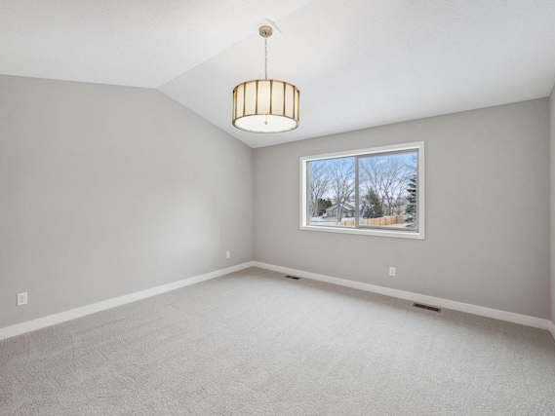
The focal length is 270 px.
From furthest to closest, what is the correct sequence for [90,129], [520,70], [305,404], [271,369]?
[90,129] > [520,70] > [271,369] > [305,404]

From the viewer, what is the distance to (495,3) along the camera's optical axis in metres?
1.86

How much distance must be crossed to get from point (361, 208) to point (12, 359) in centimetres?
413

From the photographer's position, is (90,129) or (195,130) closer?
(90,129)

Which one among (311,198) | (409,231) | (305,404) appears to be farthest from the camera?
(311,198)

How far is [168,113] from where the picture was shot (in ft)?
12.3

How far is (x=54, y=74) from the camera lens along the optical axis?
2612 mm

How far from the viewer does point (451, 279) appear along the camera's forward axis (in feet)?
10.8

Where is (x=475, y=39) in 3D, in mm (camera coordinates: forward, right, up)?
(2181, 1517, 1299)

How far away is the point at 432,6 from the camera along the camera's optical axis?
1.95 metres

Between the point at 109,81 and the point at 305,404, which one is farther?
the point at 109,81

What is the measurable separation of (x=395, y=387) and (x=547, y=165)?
2590mm

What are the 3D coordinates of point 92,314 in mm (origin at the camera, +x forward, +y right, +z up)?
(2989, -2093, -1198)

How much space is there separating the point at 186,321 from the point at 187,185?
1962 millimetres

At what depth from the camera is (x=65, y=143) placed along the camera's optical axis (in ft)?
9.24

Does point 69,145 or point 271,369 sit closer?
point 271,369

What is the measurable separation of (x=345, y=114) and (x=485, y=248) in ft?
7.22

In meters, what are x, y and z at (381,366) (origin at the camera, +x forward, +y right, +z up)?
(2.13, 0.79, -1.21)

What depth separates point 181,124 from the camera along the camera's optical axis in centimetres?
392

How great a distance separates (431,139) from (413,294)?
1.92 m

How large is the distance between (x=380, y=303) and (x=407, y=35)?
282 cm

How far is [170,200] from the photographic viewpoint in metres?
3.79

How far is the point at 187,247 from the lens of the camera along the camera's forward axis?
403cm
